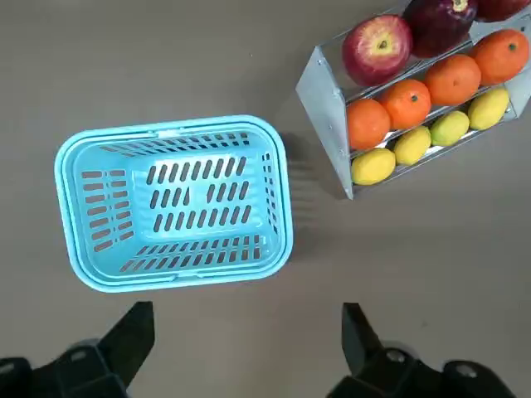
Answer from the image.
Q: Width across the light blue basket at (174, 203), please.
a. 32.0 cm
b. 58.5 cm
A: a.
